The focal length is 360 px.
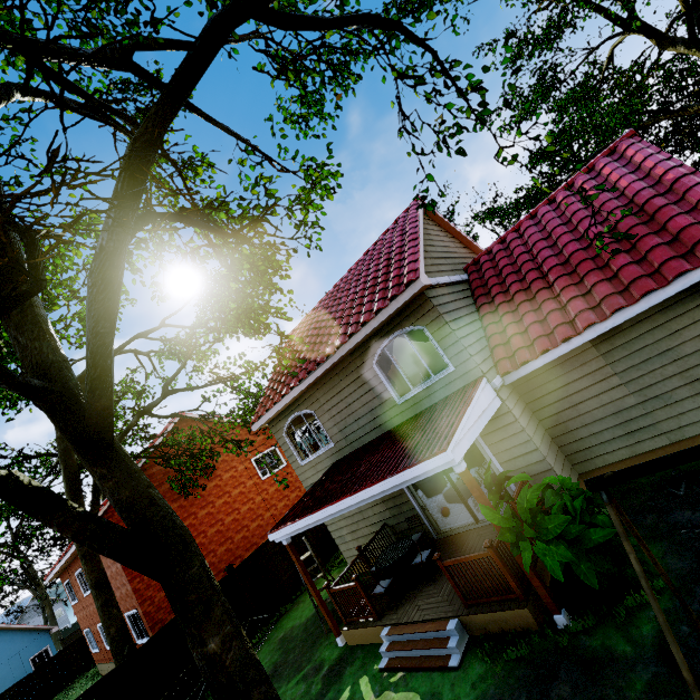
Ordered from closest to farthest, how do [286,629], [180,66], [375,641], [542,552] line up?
[180,66] → [542,552] → [375,641] → [286,629]

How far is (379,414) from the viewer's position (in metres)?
10.4

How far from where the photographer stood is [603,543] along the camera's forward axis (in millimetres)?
5346

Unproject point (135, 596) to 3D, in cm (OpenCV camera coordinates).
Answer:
(-878, 1012, 1471)

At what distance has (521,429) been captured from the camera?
8.14m

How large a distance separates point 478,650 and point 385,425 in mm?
5301

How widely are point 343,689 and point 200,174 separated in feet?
38.7

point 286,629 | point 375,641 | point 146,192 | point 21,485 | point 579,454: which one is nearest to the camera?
point 21,485

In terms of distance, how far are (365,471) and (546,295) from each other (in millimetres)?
6055

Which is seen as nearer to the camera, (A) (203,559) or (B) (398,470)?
(A) (203,559)

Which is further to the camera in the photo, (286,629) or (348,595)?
(286,629)

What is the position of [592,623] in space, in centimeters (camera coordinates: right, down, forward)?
(357, 403, 527)

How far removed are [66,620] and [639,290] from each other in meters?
91.4

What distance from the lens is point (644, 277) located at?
6.99m

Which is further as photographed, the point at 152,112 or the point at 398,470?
the point at 398,470

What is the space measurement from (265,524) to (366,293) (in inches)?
602

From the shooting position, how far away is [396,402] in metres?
9.93

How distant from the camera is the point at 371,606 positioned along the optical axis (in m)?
8.10

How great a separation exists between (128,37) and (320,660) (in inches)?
455

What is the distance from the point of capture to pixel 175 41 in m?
7.15

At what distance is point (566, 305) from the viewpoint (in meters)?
8.19

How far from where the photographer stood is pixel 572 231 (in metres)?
9.08

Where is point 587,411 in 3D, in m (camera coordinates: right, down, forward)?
(5.53, 1.43, 8.29)
